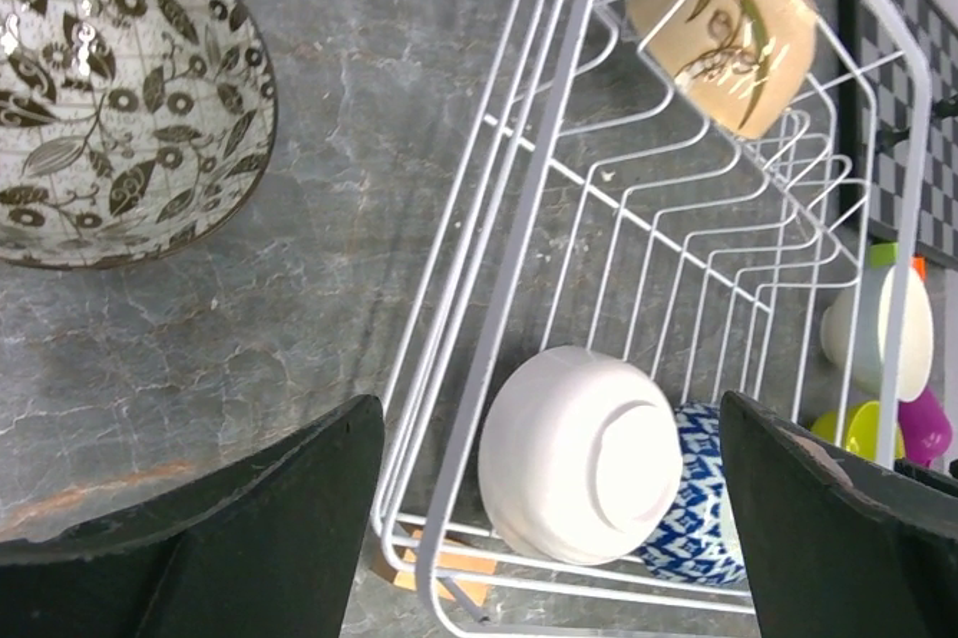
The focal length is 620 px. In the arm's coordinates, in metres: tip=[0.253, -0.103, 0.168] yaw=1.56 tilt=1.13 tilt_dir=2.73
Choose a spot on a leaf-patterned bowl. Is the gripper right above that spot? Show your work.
Leaf-patterned bowl: at (109, 82)
Spot straight below the gripper: (320, 399)
Gap right in the image ≈ -0.083 m
Gap up in the image ≈ 0.112 m
Image right, in the arm's axes = (cos(yaw), sin(yaw)) = (cos(1.56), sin(1.56)) = (0.011, 1.000)
Image up, in the arm's axes = (-sin(yaw), cos(yaw)) = (-1.000, 0.011)
Move = gap right * image right + gap up * image up = -0.083 * (0.011, 1.000) + 0.112 * (-1.000, 0.011) = (-0.113, -0.082) m
Target = tip + move = (0.253, -0.103) + (-0.113, -0.082) = (0.140, -0.185) m
Distance to move = sqrt((-0.113)^2 + (-0.082)^2) = 0.140 m
Lined up (within 0.02 m)? 0.140 >= 0.02, so no
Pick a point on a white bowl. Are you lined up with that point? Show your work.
White bowl: at (578, 443)
Spot straight below the gripper: (320, 399)
Gap right in the image ≈ 0.089 m
Gap up in the image ≈ -0.020 m
Image right, in the arm's axes = (cos(yaw), sin(yaw)) = (cos(1.56), sin(1.56)) = (0.011, 1.000)
Image up, in the arm's axes = (-sin(yaw), cos(yaw)) = (-1.000, 0.011)
Move = gap right * image right + gap up * image up = 0.089 * (0.011, 1.000) + (-0.020) * (-1.000, 0.011) = (0.021, 0.089) m
Target = tip + move = (0.253, -0.103) + (0.021, 0.089) = (0.274, -0.014) m
Distance to move = sqrt(0.021^2 + 0.089^2) = 0.091 m
Lined up (within 0.02 m)? 0.091 >= 0.02, so no
